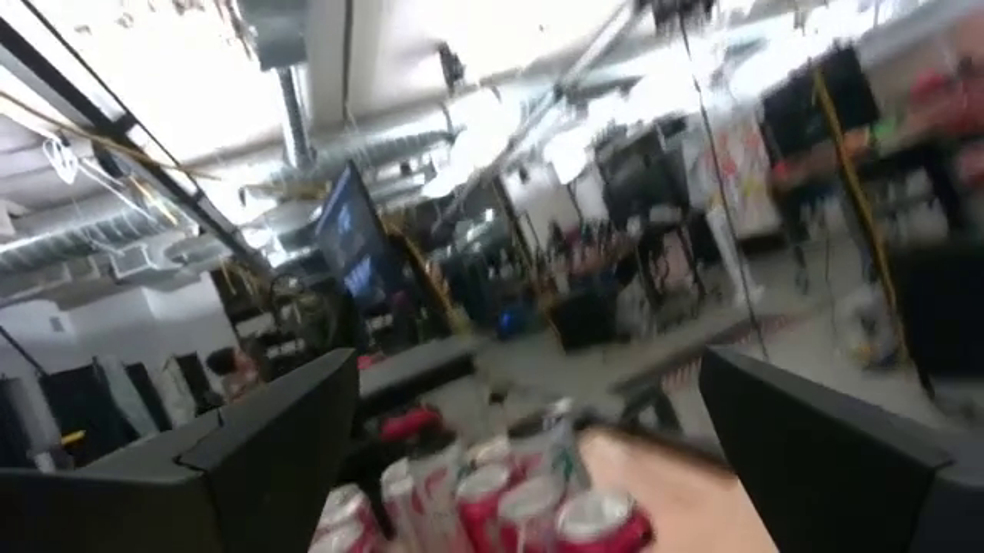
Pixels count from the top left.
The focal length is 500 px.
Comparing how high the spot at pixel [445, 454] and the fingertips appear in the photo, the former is lower.
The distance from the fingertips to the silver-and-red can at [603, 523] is 10.1 in.
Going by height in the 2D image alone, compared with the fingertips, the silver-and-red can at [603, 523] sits lower.
